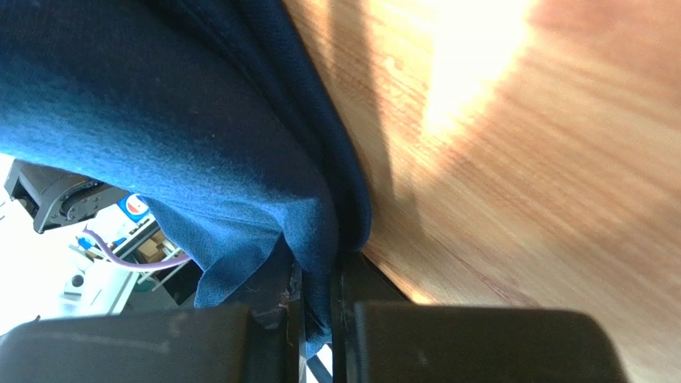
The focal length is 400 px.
Q: how far between the spot at column 10, row 218 and the cloth @ column 211, row 143
(Unit: metres)
A: I'd say 0.447m.
Q: Less than 0.05m between the lens and the cloth @ column 211, row 143?
A: no
Q: Give the depth of the spot at column 271, row 342 relative to the camera. (Unit: metres)
A: Close to 0.044m.
